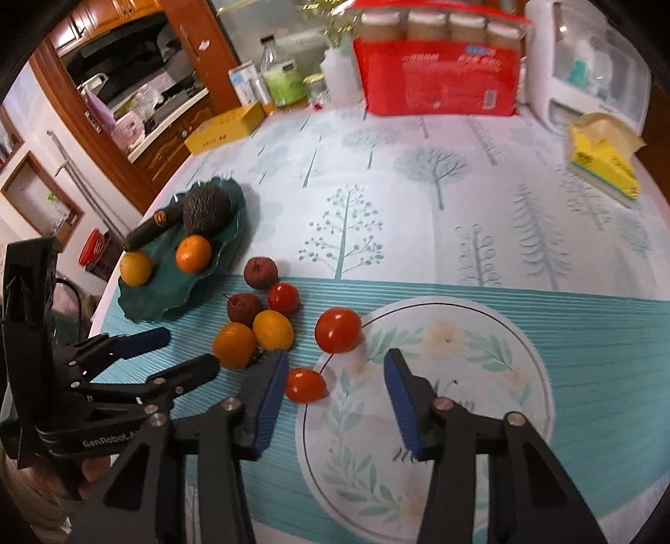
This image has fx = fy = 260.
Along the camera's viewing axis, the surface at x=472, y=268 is 202 millimetres out.
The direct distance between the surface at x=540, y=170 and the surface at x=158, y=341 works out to 481 millimetres.
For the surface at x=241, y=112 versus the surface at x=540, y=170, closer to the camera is the surface at x=540, y=170.
